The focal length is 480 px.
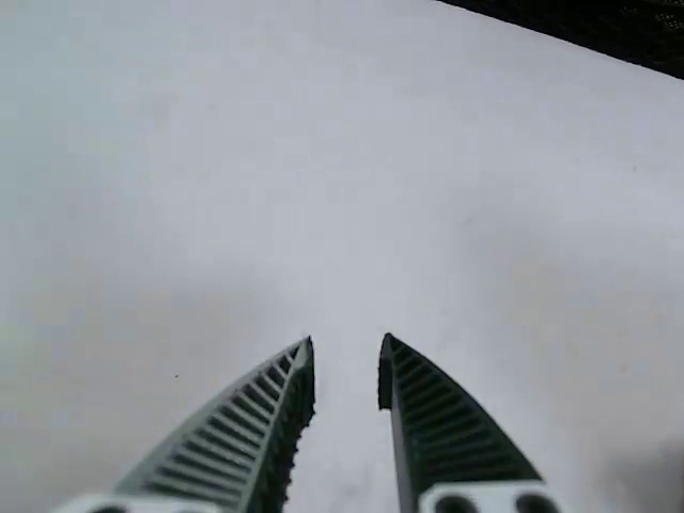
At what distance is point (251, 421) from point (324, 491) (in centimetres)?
10.8

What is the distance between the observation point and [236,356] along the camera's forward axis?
0.206 meters

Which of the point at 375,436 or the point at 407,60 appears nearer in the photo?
the point at 375,436

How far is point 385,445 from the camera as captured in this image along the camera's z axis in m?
0.196

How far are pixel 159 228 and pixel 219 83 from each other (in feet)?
0.321

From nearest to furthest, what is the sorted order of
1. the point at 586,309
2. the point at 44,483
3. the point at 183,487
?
the point at 183,487, the point at 44,483, the point at 586,309

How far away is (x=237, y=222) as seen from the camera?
23.6 centimetres

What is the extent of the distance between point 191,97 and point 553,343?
0.227 m

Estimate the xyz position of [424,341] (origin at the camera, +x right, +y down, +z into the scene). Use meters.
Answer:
(0.037, 0.038, 0.218)

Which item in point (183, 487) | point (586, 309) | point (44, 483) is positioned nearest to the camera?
point (183, 487)

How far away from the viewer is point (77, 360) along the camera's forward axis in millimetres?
199

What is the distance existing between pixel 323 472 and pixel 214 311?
0.269 ft

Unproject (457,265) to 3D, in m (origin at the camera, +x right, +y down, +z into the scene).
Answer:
(0.057, 0.004, 0.238)

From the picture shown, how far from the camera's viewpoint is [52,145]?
0.806 ft

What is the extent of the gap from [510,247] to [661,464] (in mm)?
113

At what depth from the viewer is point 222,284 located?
22.1 cm

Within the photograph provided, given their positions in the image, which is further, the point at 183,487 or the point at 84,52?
the point at 84,52

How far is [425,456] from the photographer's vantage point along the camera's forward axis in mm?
87

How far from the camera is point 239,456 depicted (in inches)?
3.38

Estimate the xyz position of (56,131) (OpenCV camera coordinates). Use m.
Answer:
(-0.148, -0.065, 0.250)

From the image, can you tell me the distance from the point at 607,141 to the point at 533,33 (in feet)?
0.308

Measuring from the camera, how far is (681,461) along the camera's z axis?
20.5 cm

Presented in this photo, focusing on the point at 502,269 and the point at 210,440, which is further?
the point at 502,269
